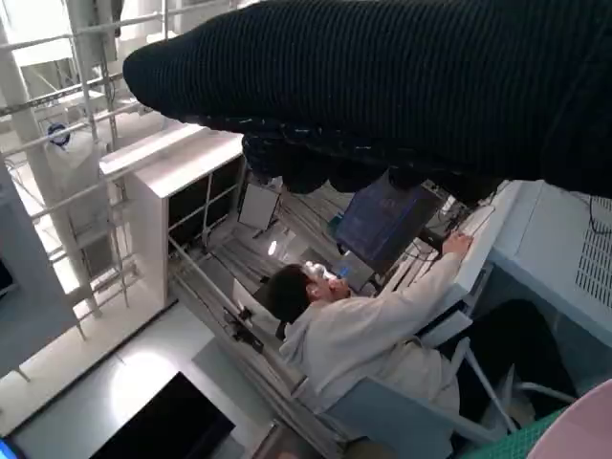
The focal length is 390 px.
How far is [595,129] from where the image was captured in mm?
53

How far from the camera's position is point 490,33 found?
5.8cm

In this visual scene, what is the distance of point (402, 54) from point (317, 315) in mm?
1136

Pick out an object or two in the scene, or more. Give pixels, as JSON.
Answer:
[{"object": "monitor", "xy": [387, 225]}, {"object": "person", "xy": [373, 335]}]

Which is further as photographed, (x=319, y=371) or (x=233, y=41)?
(x=319, y=371)

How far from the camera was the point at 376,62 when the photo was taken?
6.6 centimetres

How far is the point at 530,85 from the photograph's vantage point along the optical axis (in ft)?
0.18

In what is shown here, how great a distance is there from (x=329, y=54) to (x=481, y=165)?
0.108 feet

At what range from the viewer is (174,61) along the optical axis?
3.34 inches

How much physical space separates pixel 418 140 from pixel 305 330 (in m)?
1.15

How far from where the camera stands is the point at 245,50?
76 millimetres

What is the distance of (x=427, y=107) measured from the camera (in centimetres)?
6.5

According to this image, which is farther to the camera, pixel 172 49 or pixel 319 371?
pixel 319 371

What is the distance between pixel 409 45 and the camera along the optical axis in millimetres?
64

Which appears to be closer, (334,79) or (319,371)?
(334,79)

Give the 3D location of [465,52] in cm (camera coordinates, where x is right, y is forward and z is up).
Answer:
(2.5, 6.0, 2.7)

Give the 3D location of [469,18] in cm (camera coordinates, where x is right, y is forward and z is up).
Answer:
(2.6, 5.9, 3.3)

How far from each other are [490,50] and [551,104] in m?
0.01
